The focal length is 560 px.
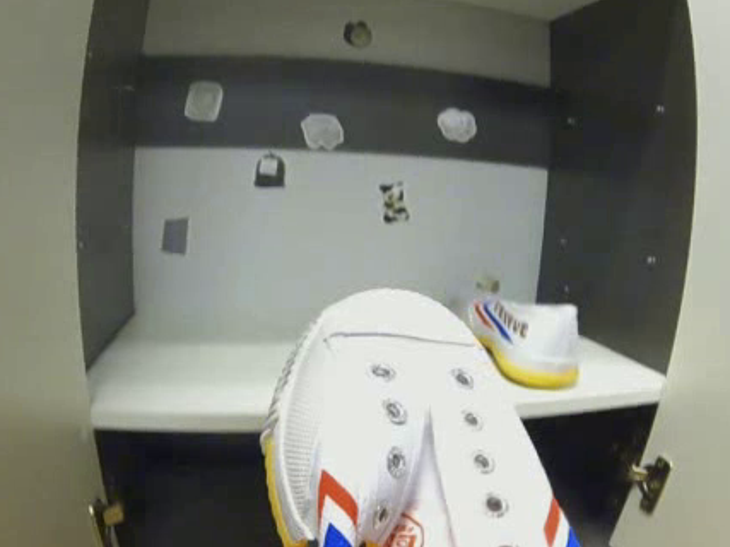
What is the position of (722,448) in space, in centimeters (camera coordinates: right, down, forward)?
(26.5, 14.1, 31.9)

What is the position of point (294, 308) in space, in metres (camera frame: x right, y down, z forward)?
(-0.081, 0.046, 0.627)

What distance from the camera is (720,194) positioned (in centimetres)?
34.8

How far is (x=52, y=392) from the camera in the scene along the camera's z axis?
254mm

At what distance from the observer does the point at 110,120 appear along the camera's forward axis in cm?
41.1

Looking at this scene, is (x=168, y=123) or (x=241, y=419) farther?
(x=168, y=123)

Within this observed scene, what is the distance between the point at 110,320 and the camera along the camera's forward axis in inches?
18.10

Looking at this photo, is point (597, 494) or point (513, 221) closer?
point (597, 494)

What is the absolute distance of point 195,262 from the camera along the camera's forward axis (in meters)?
0.582

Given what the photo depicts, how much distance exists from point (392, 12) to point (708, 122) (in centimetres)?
36.4

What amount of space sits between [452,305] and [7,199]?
0.549 m

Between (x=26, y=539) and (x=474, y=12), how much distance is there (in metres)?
0.688

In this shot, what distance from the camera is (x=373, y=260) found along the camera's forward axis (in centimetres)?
63.4

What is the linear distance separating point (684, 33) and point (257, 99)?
428 millimetres

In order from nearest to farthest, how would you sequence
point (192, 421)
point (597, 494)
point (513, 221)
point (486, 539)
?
point (486, 539), point (192, 421), point (597, 494), point (513, 221)

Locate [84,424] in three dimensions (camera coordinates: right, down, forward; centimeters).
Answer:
(-17.7, 10.8, 30.0)

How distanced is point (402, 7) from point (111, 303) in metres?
0.472

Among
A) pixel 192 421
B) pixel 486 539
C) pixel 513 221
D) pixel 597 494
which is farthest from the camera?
pixel 513 221

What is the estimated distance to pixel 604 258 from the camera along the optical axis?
523 mm

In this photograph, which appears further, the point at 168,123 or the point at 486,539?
the point at 168,123

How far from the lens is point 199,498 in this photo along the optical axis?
0.479 metres

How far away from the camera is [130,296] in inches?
21.64

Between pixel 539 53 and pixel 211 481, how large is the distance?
0.679 meters
